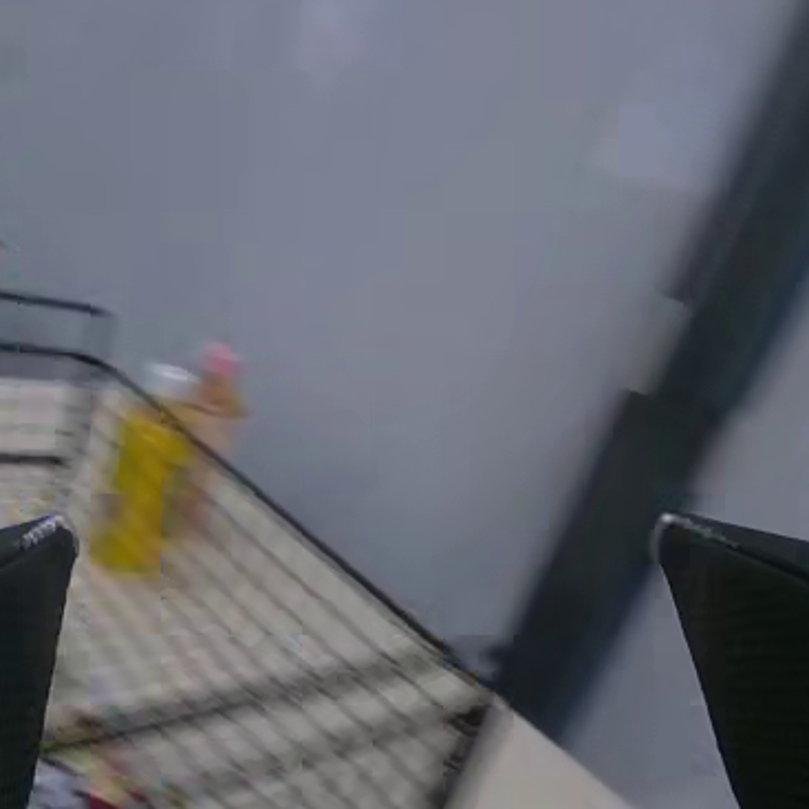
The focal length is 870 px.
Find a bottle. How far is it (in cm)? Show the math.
Location: (142, 536)
Edge pixels: (125, 571), (171, 367)
Apparent size = sqrt((171 - 125)^2 + (571 - 367)^2) = 209 px
Real size ≈ 15.8 cm
Depth = focal length * real size / apparent size = 870 * 15.8 / 209 = 65.8 cm
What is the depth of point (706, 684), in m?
0.094
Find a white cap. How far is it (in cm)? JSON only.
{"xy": [166, 382], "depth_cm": 64.8}
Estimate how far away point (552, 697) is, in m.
0.743
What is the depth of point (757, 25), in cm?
60.5
